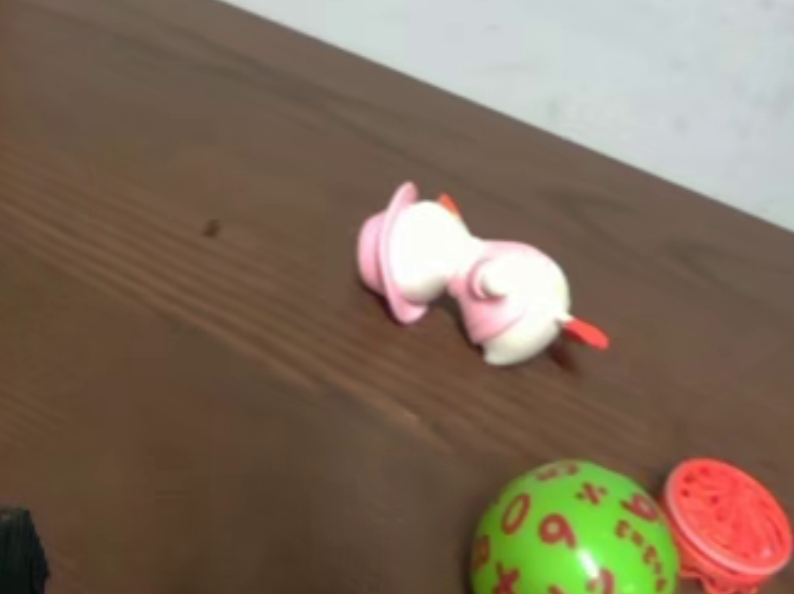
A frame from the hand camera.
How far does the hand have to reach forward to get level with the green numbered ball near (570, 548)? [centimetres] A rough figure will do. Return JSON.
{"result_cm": 10}
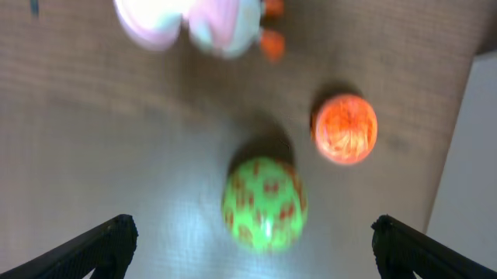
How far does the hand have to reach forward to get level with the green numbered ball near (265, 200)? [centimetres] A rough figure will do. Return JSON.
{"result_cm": 6}
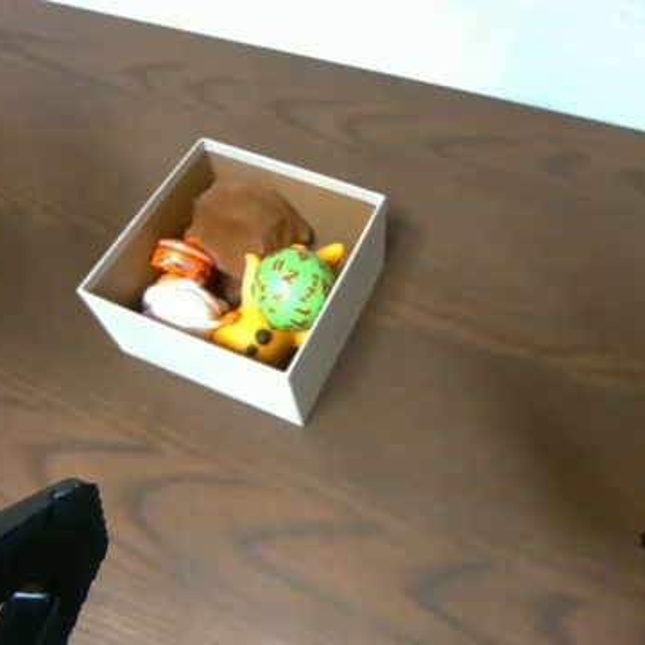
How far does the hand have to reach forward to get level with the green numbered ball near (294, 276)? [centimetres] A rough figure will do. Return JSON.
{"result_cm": 33}
